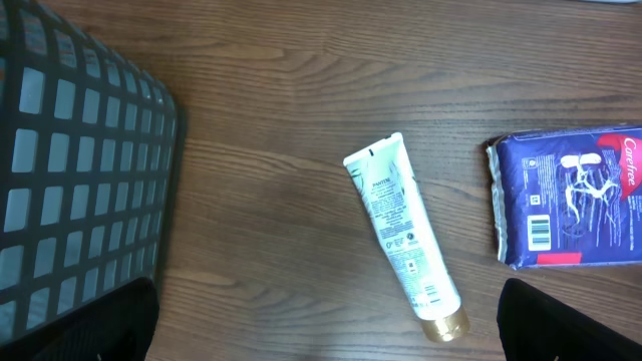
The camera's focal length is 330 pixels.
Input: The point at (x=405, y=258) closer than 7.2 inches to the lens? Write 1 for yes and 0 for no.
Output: 0
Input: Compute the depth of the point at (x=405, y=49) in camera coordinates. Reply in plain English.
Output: The point at (x=405, y=49) sits about 14.4 inches away.
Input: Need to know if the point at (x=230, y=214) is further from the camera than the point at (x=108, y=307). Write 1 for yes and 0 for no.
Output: 1
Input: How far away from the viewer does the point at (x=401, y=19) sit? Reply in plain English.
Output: 14.4 inches, roughly.
